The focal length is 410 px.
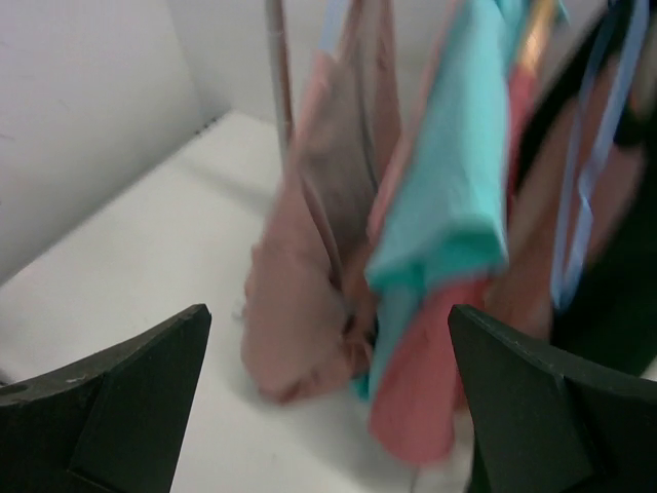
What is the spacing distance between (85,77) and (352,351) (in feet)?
2.435

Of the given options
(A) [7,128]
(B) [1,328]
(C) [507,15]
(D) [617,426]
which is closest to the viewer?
(D) [617,426]

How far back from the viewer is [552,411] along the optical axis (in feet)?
0.262

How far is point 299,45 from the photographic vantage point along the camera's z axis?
2.539 ft

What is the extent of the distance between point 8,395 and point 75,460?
16 mm

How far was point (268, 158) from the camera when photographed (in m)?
0.882

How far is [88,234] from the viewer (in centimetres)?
75.5

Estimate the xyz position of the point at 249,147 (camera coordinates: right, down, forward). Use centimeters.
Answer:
(-18.8, -22.9, 90.6)

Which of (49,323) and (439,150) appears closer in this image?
(439,150)

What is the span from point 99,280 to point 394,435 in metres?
0.586

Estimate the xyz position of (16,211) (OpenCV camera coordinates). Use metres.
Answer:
(-0.609, -0.073, 0.767)

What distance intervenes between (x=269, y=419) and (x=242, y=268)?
0.261 meters

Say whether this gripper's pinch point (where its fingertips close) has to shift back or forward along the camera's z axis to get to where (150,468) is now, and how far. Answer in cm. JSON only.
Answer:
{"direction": "back", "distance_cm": 4.9}

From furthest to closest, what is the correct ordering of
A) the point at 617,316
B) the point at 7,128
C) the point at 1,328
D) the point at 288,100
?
the point at 7,128 → the point at 1,328 → the point at 288,100 → the point at 617,316

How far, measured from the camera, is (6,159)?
71.9cm

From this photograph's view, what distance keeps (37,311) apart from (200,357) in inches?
26.82

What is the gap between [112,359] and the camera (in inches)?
3.63

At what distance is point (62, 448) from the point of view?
68 millimetres

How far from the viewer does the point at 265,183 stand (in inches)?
32.77

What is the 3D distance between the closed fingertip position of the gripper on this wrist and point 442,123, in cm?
11.7

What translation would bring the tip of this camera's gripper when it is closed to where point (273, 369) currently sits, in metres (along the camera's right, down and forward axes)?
(-0.066, 0.113, 0.309)

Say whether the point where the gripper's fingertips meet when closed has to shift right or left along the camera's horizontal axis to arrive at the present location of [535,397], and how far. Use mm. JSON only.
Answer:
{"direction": "right", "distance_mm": 46}

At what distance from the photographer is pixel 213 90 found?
3.242 ft

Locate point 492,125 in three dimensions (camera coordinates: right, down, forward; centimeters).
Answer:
(6.9, -5.3, 17.3)

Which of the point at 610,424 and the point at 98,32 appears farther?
the point at 98,32

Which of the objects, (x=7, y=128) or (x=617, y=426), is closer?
(x=617, y=426)

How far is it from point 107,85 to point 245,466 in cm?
77.6
